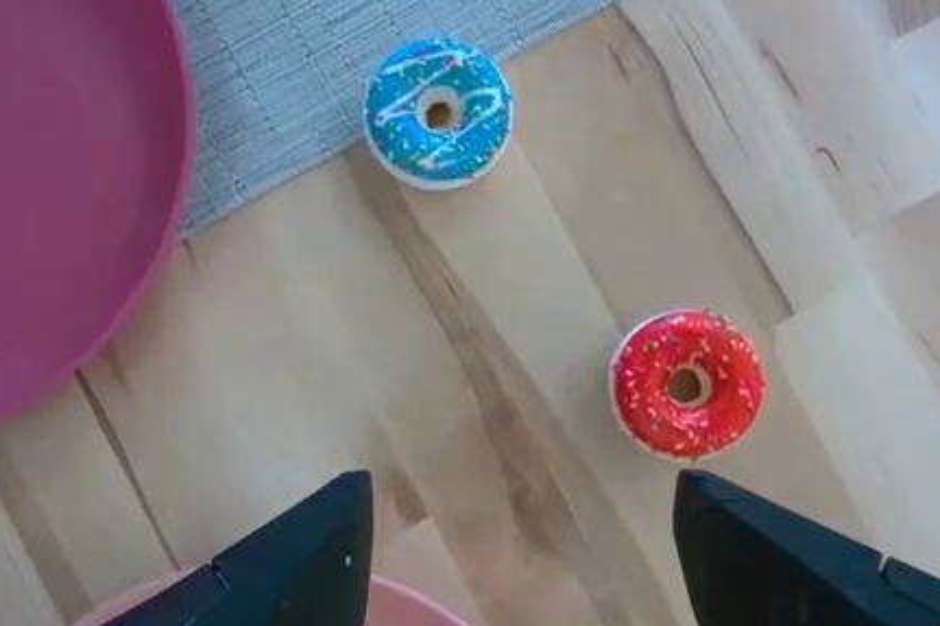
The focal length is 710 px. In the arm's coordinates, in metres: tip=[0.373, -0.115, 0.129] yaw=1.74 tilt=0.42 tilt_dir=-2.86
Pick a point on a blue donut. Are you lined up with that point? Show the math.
Blue donut: pixel (439, 114)
Where the gripper would land: (524, 469)
Error right in the image ~ -0.028 m
Error up in the image ~ 0.115 m
Image right, in the arm's axes = (cos(yaw), sin(yaw)) = (cos(1.74), sin(1.74)) = (-0.168, 0.986)
Image up, in the arm's axes = (-sin(yaw), cos(yaw)) = (-0.986, -0.168)
Move = error right * image right + error up * image up = -0.028 * (-0.168, 0.986) + 0.115 * (-0.986, -0.168) = (-0.109, -0.047) m
New position = tip + move = (0.373, -0.115) + (-0.109, -0.047) = (0.264, -0.162) m
Length of the move = sqrt((-0.109)**2 + (-0.047)**2) = 0.119 m
Lined up (within 0.02 m)? 0.119 >= 0.02, so no
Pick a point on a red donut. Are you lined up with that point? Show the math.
Red donut: pixel (688, 382)
Where the gripper would land: (524, 469)
Error right in the image ~ 0.050 m
Error up in the image ~ 0.028 m
Image right, in the arm's axes = (cos(yaw), sin(yaw)) = (cos(1.74), sin(1.74)) = (-0.168, 0.986)
Image up, in the arm's axes = (-sin(yaw), cos(yaw)) = (-0.986, -0.168)
Move = error right * image right + error up * image up = 0.050 * (-0.168, 0.986) + 0.028 * (-0.986, -0.168) = (-0.036, 0.045) m
New position = tip + move = (0.373, -0.115) + (-0.036, 0.045) = (0.337, -0.070) m
Length of the move = sqrt((-0.036)**2 + 0.045**2) = 0.058 m
Lined up (within 0.02 m)? 0.058 >= 0.02, so no
